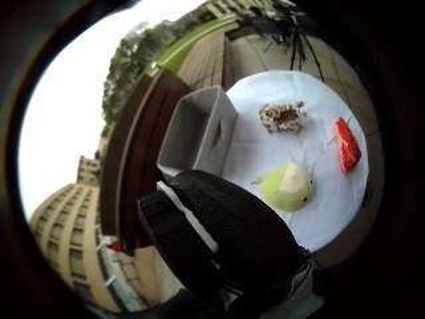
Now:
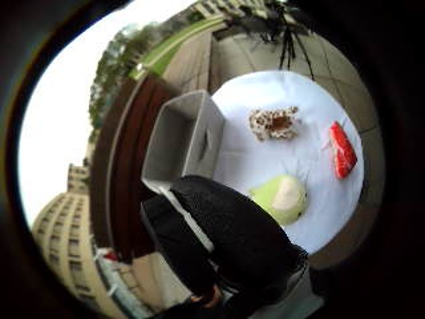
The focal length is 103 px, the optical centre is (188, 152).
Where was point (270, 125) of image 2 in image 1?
[278, 117]
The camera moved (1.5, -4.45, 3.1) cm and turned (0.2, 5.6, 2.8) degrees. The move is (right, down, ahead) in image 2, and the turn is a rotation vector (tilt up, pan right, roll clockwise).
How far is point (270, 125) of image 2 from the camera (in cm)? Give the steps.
In image 1: (278, 117)
Lens distortion: too large to triangulate
Depth by eye ≈ 26.1 cm
